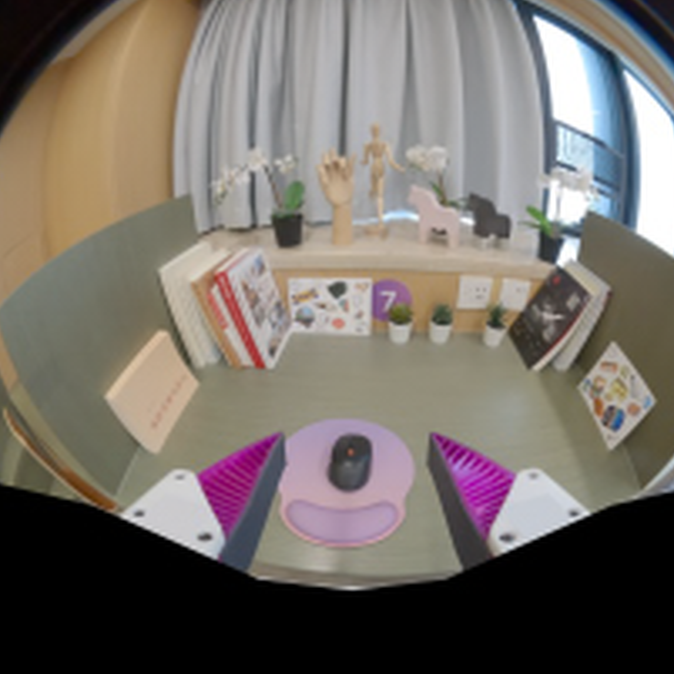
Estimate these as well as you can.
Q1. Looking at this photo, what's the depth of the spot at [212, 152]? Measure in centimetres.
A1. I'd estimate 88.4cm.

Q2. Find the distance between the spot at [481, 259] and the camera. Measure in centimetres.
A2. That's 65.0cm.

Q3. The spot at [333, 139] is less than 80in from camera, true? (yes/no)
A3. Yes.

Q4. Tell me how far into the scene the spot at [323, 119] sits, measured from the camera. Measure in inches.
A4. Roughly 29.9in from the viewpoint.

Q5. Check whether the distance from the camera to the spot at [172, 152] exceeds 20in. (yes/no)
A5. Yes.

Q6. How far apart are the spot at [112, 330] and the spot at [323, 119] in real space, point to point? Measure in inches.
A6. Straight line: 33.7in.

